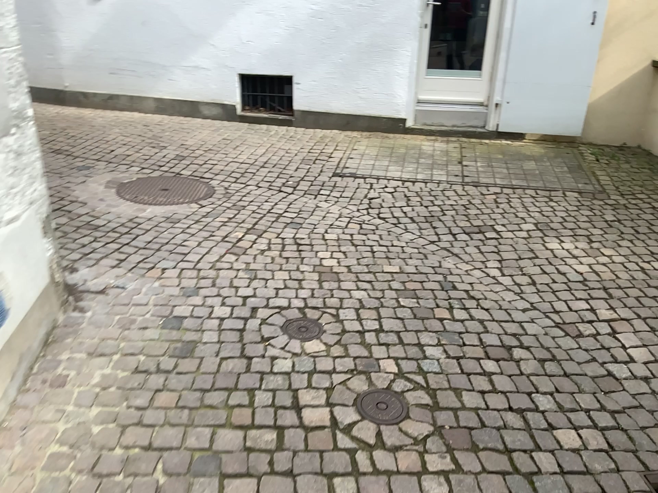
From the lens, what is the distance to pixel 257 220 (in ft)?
12.3

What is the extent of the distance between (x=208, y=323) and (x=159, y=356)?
31cm

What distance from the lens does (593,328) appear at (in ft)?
8.69

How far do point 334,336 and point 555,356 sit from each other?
0.98 metres

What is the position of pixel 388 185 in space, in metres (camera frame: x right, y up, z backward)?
(0.54, 0.52, -4.56)

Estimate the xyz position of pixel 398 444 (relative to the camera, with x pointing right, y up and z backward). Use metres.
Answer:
(0.26, -0.68, -1.90)

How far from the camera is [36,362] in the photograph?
86.1 inches

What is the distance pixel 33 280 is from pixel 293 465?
1299 mm

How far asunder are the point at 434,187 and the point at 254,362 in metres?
2.70

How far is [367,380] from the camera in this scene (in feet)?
7.26

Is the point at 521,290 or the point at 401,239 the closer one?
the point at 521,290

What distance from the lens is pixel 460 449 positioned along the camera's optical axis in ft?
6.21

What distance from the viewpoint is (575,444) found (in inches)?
76.9

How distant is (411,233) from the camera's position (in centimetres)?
365

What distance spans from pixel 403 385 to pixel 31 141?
1.83m

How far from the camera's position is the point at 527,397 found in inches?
85.1

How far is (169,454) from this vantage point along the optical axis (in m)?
1.80

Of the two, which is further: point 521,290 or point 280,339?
point 521,290

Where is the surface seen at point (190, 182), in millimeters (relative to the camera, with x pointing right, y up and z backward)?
(-1095, 531, -4500)

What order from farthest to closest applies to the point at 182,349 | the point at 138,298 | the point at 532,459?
the point at 138,298, the point at 182,349, the point at 532,459

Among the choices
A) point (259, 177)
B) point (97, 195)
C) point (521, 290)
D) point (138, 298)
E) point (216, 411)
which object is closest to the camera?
point (216, 411)

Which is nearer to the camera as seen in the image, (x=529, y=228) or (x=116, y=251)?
(x=116, y=251)

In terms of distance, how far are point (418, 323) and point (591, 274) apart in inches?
47.7
